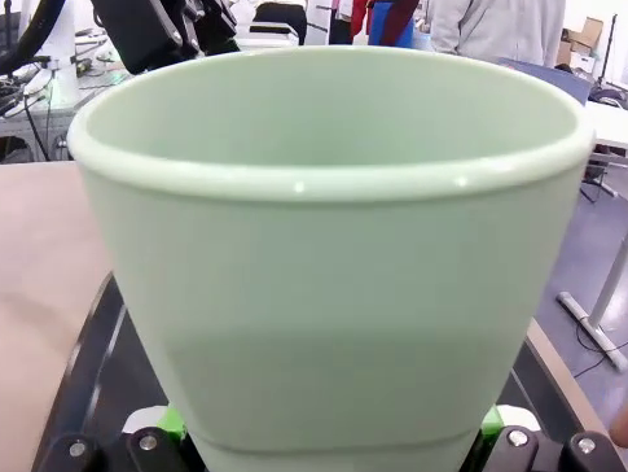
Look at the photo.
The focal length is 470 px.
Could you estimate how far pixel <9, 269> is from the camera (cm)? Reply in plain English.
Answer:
The camera sees pixel <9, 269> at a depth of 31.3 centimetres.
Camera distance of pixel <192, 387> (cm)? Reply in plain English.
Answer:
In camera coordinates, pixel <192, 387> has a depth of 7.3 centimetres.
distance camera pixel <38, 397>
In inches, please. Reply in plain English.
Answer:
The distance between the lens and pixel <38, 397> is 8.4 inches.
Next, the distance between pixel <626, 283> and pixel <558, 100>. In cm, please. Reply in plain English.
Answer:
The vector from pixel <626, 283> to pixel <558, 100> has a length of 254.6 centimetres.
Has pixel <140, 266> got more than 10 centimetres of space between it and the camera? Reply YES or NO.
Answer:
NO.
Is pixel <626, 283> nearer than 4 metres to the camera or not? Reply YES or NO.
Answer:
YES.
